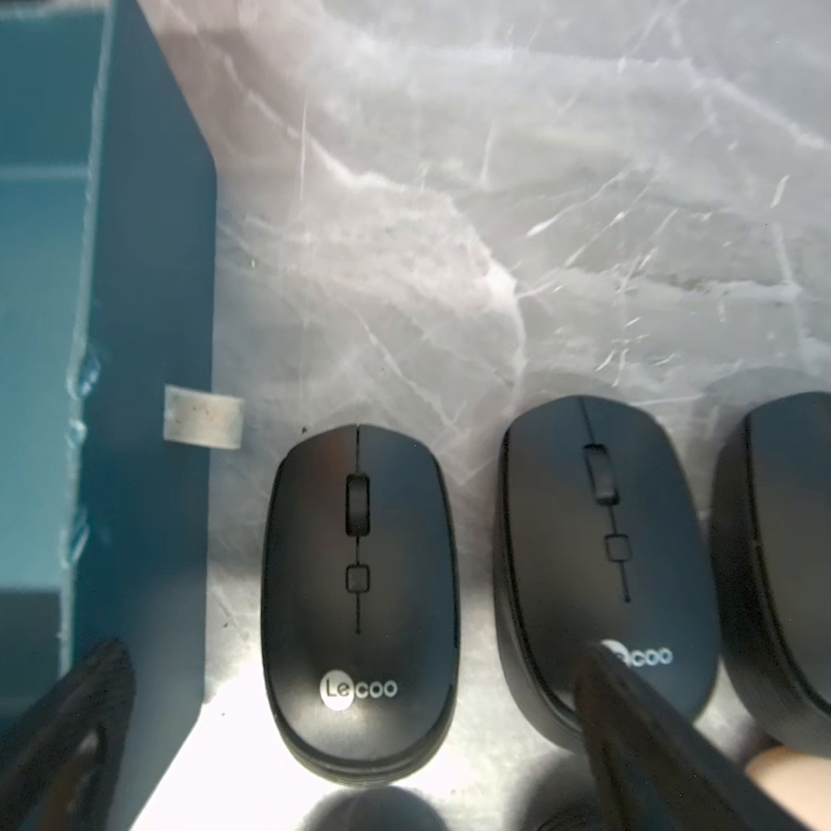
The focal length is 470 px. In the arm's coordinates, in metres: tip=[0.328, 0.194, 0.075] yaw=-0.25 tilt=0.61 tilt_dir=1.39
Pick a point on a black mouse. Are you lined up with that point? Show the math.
Black mouse: pixel (360, 593)
Spot straight below the gripper: (375, 620)
Gap right in the picture ≈ -0.005 m
Gap up in the picture ≈ 0.006 m
Picture right, in the arm's axes = (cos(yaw), sin(yaw)) = (cos(-0.25), sin(-0.25)) = (0.969, -0.247)
Picture up, in the arm's axes = (-sin(yaw), cos(yaw)) = (0.247, 0.969)
Move = gap right × picture right + gap up × picture up = -0.005 × (0.969, -0.247) + 0.006 × (0.247, 0.969) = (-0.003, 0.007) m
Goal = tip + move = (0.328, 0.194) + (-0.003, 0.007) = (0.325, 0.201) m
Distance to move = √((-0.003)² + 0.007²) = 0.008 m
Lined up (within 0.02 m)? 0.008 < 0.02, so yes
